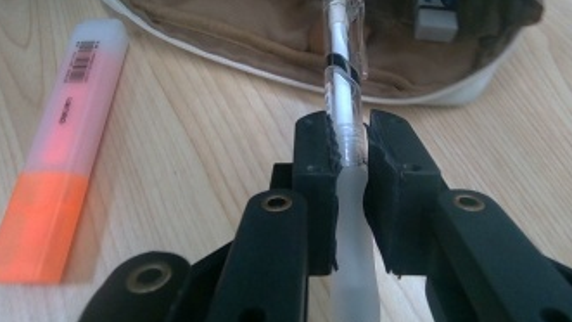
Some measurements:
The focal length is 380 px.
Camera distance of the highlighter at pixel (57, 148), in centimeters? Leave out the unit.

14.8

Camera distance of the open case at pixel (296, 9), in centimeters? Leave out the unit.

18.1

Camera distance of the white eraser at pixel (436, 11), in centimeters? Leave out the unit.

16.7

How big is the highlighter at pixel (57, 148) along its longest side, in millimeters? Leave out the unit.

115

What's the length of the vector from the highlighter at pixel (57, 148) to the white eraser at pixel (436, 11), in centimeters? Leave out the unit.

16.8

